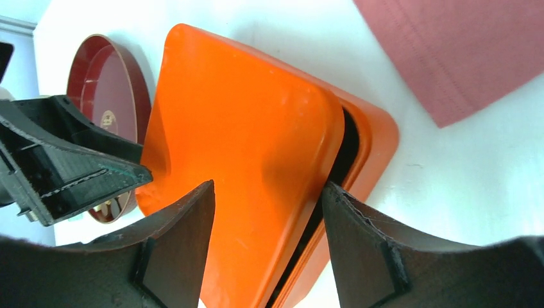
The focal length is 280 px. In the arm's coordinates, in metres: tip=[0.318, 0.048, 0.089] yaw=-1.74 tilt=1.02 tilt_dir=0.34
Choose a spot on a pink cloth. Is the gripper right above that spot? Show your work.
Pink cloth: pixel (463, 45)
Going straight down, the gripper lands at: (275, 184)
Gap right in the picture ≈ 0.081 m
Gap up in the picture ≈ 0.078 m
Picture right, in the arm's axes = (cos(yaw), sin(yaw)) = (cos(-1.74), sin(-1.74)) = (-0.168, -0.986)
Picture up, in the arm's axes = (-sin(yaw), cos(yaw)) = (0.986, -0.168)
Move = gap right × picture right + gap up × picture up = 0.081 × (-0.168, -0.986) + 0.078 × (0.986, -0.168) = (0.063, -0.093) m
Goal = tip + move = (0.318, 0.048) + (0.063, -0.093) = (0.381, -0.045) m
Distance to move = √(0.063² + (-0.093)²) = 0.112 m
Lined up (within 0.02 m)? 0.112 ≥ 0.02, so no
